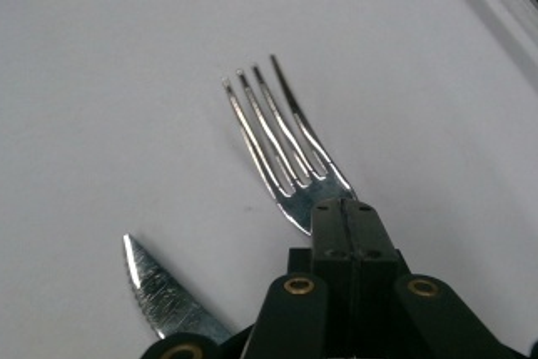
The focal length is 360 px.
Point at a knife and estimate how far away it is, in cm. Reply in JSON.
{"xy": [157, 289], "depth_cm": 10.2}
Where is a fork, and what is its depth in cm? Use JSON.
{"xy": [284, 151], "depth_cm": 12.3}
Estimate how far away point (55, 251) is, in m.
0.106
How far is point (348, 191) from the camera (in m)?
0.116
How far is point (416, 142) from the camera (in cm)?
12.7
